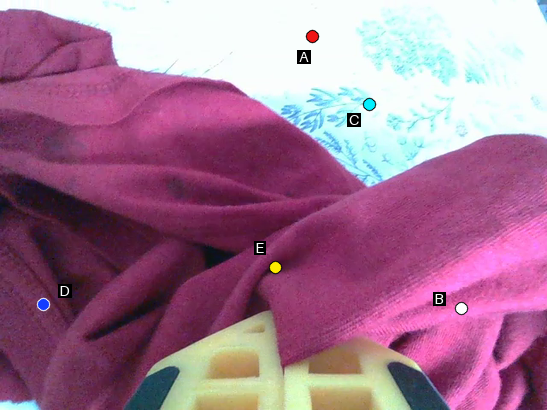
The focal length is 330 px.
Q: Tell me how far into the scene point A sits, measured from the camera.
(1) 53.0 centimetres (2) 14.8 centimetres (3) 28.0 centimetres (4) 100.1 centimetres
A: 3
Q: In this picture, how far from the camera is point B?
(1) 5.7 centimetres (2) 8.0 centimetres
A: 2
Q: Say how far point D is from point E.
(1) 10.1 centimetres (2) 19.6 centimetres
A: 1
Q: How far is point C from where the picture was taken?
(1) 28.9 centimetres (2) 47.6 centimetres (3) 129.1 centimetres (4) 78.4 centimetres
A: 1
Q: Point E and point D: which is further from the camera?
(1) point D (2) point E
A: 1
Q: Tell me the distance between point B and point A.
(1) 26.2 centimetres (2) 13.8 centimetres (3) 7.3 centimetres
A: 1
